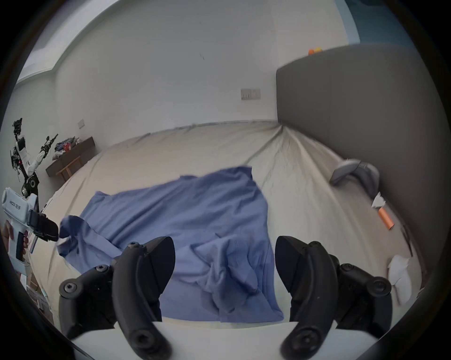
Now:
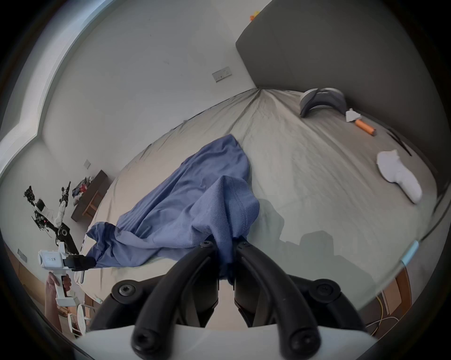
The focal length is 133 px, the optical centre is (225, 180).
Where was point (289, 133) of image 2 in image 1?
[317, 202]
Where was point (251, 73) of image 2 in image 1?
[280, 106]
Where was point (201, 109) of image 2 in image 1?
[215, 120]
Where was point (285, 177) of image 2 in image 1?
hidden
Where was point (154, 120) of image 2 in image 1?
[164, 110]
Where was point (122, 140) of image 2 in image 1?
[124, 116]
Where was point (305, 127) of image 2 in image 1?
[335, 200]
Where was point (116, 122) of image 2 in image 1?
[125, 95]
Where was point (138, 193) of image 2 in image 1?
[113, 190]
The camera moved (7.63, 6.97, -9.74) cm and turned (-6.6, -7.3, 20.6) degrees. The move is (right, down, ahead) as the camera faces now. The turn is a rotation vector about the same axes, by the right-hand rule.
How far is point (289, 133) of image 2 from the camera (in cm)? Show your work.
Match in image 1: (317, 202)
Lens distortion: too large to triangulate
Estimated depth ≈ 34.0 cm
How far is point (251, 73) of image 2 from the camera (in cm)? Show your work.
Match in image 1: (280, 106)
Lens distortion: too large to triangulate
Estimated depth ≈ 93.8 cm
